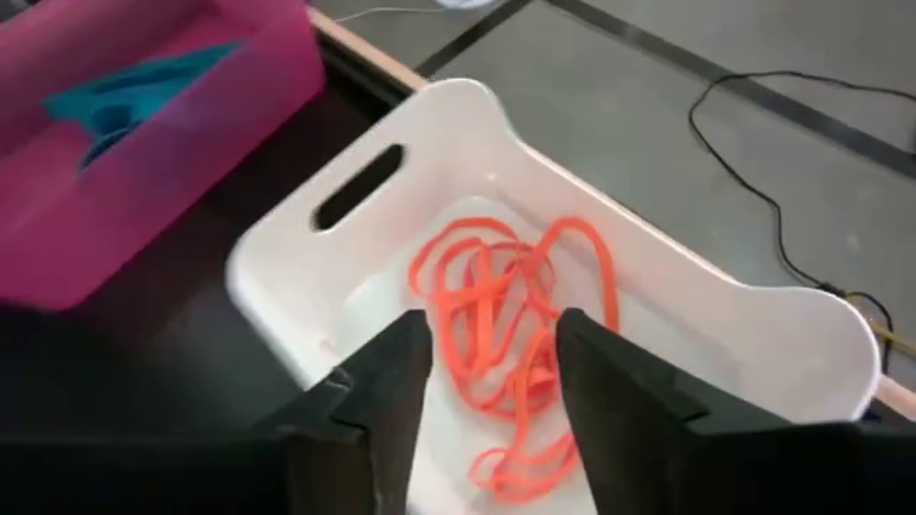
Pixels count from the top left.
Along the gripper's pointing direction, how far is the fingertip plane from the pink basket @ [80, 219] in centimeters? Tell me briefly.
About 14 centimetres along the axis.

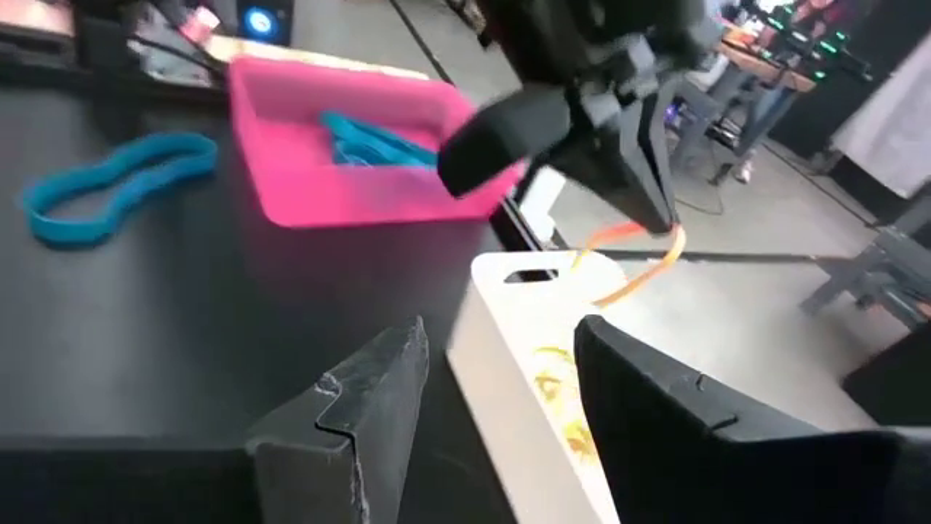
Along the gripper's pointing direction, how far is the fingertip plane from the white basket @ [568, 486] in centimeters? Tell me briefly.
About 9 centimetres along the axis.

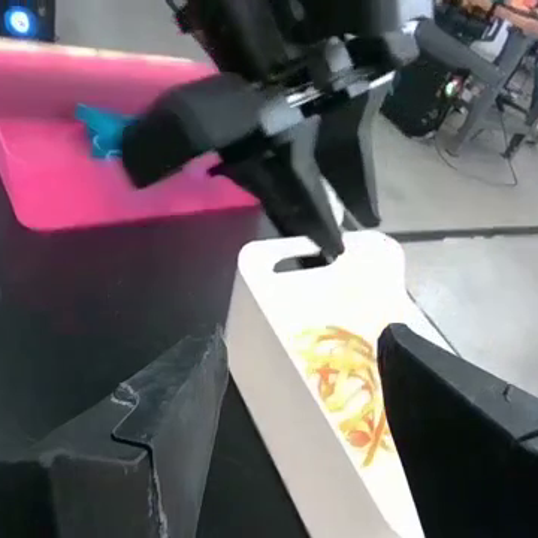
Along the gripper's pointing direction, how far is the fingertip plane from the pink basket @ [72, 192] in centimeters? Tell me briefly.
About 28 centimetres along the axis.

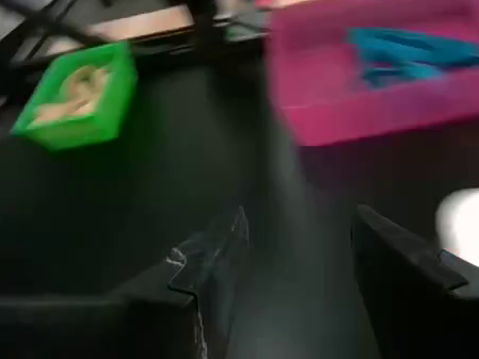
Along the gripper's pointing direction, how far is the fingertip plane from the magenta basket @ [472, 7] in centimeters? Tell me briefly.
About 35 centimetres along the axis.

